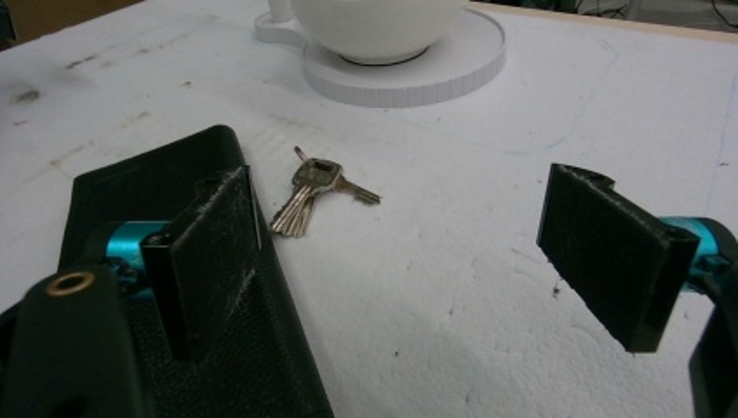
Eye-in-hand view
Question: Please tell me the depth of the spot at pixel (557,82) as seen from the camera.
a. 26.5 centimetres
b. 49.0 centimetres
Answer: a

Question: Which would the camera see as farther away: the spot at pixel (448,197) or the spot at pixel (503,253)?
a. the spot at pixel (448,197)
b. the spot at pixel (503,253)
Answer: a

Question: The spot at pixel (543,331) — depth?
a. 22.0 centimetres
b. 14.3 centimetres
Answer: b

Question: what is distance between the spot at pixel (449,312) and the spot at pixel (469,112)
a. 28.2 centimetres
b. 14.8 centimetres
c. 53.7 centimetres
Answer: b

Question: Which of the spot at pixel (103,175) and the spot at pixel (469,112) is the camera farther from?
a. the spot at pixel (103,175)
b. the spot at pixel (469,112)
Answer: b

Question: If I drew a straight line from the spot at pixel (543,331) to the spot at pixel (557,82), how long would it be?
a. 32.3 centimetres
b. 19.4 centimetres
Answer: b

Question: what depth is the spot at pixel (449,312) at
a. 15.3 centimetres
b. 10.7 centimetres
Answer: a

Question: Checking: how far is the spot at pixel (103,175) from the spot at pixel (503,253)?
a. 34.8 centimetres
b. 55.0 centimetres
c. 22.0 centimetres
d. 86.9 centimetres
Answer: c

